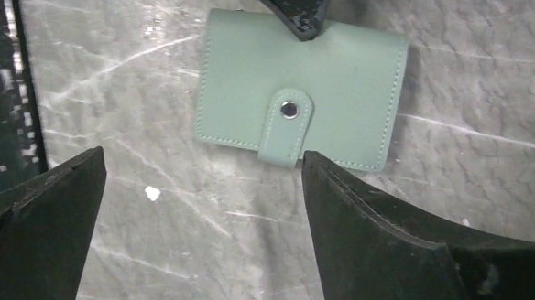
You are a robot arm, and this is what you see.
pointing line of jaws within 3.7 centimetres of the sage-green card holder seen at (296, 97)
nope
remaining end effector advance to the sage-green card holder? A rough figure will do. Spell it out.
six centimetres
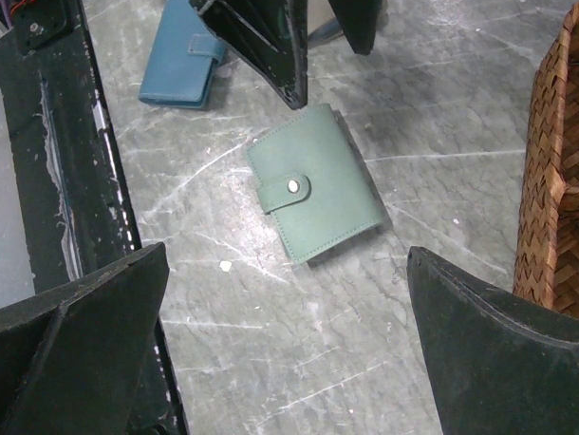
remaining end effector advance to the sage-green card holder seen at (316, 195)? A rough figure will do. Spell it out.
twelve centimetres
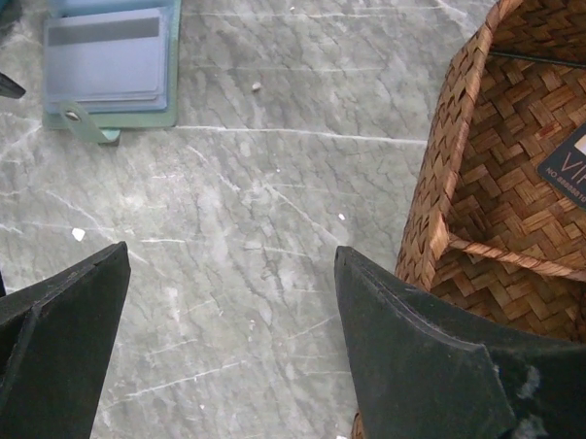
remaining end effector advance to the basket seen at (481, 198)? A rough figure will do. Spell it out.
seven centimetres
